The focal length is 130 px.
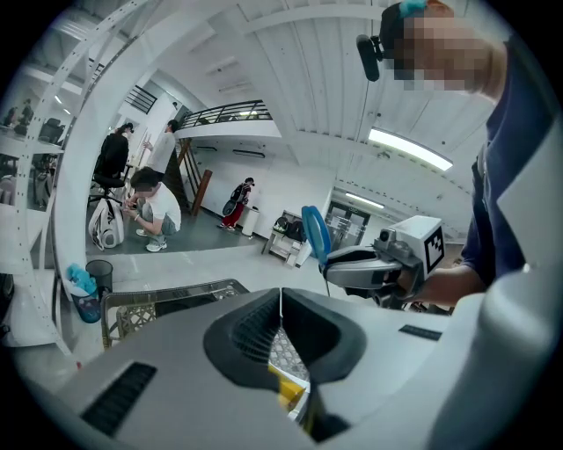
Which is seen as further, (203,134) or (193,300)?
(203,134)

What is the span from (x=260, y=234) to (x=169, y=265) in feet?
8.827

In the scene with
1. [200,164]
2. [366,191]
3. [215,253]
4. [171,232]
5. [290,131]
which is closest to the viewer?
[171,232]

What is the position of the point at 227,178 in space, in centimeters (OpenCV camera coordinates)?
(-186.0, -153.3, 426.6)

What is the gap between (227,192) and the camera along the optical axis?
4227 millimetres

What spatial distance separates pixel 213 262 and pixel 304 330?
2200mm

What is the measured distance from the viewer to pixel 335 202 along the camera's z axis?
5558mm

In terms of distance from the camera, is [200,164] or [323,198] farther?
[200,164]

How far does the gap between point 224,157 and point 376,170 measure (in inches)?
188.23

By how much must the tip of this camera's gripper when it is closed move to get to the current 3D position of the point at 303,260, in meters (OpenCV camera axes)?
(0.646, 1.037, 3.627)

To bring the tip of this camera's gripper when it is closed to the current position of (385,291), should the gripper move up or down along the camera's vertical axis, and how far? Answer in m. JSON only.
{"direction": "down", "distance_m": 0.042}

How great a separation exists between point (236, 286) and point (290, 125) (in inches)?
106.13

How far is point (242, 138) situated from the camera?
2.955 m

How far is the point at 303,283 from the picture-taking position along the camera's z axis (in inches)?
102.99

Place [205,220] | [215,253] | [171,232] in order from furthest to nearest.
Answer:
[205,220] → [215,253] → [171,232]

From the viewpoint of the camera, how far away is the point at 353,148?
206.1 cm

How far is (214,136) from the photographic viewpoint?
3.207 m

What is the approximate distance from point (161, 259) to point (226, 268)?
104.9cm

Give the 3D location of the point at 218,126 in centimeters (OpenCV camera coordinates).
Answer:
(-179.3, -278.3, 308.4)

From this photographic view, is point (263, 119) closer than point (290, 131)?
No

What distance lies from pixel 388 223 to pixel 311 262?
368.9cm

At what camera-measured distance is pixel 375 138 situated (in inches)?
51.64

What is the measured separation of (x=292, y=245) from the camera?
3.165 m

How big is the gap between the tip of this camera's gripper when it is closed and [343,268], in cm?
8.0

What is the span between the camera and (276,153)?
144.80 inches

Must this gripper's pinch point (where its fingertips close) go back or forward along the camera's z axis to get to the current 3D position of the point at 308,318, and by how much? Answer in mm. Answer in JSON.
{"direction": "back", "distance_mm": 36}

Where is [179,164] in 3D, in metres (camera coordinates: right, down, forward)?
(-3.512, -2.010, 3.672)
